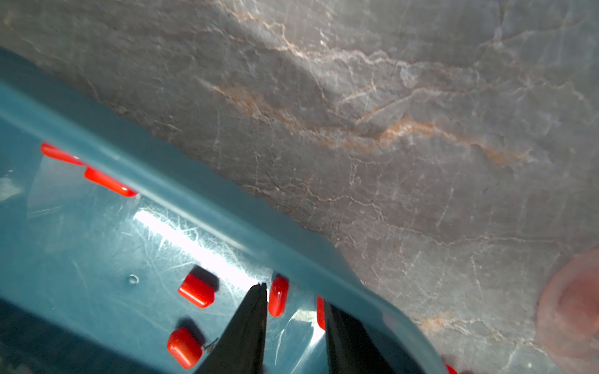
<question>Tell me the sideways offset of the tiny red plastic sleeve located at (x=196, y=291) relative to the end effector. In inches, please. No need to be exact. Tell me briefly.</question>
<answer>Close to 2 inches left.</answer>
